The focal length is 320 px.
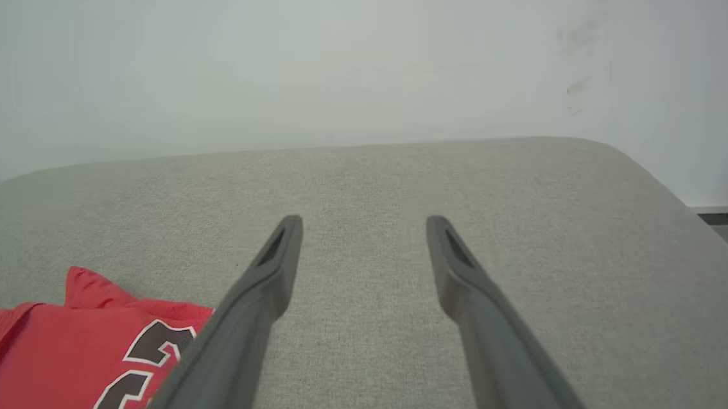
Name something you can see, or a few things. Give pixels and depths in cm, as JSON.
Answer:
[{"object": "garment", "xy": [53, 356], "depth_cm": 21.2}]

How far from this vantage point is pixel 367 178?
40.8 centimetres

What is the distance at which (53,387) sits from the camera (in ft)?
0.644

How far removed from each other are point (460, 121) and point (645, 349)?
0.494 metres

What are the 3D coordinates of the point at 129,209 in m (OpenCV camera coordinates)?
(-0.310, 0.006, 0.404)

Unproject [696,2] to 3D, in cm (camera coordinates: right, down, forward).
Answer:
(54.7, -33.3, 48.0)

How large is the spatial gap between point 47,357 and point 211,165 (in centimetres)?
32.6

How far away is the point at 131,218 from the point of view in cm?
38.2

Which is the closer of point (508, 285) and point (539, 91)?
point (508, 285)

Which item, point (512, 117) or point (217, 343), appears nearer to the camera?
point (217, 343)

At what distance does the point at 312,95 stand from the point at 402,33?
0.203 m

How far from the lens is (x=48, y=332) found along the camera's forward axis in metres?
0.225

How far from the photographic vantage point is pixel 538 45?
542 millimetres

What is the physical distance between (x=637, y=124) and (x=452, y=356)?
0.665m

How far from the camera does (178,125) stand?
672mm

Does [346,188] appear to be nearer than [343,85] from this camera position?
Yes

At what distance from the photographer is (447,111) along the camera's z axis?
0.620 metres

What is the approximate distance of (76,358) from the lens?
209 millimetres
